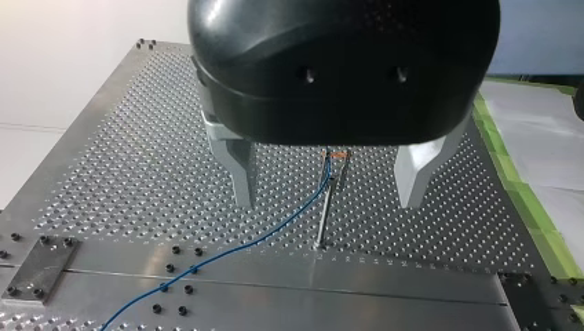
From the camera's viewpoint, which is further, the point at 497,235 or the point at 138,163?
the point at 138,163

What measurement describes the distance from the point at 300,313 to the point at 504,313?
0.870 ft

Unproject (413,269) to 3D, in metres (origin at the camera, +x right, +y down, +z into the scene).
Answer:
(0.163, 0.127, 0.584)

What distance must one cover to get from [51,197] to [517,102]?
993 millimetres

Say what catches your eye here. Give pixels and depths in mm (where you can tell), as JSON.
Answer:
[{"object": "post", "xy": [327, 213], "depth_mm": 560}, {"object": "clip", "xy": [338, 156]}, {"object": "cable", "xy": [227, 251]}]

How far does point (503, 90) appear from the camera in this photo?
1.054 m

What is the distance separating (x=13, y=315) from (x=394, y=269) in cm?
47.2

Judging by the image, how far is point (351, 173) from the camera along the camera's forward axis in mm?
737

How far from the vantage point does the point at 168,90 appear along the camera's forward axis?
89.5 cm

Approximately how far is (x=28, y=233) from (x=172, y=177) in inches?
8.38

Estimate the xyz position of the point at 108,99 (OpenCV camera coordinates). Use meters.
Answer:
(-0.378, -0.158, 0.843)

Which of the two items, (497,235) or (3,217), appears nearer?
(3,217)

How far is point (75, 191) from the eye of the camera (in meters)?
0.639

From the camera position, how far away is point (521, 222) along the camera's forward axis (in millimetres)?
679

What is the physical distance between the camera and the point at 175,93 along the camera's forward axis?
88.8 cm

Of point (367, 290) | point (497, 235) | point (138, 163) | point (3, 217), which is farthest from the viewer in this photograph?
point (138, 163)

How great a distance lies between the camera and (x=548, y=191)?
29.63 inches

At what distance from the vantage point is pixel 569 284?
586 mm
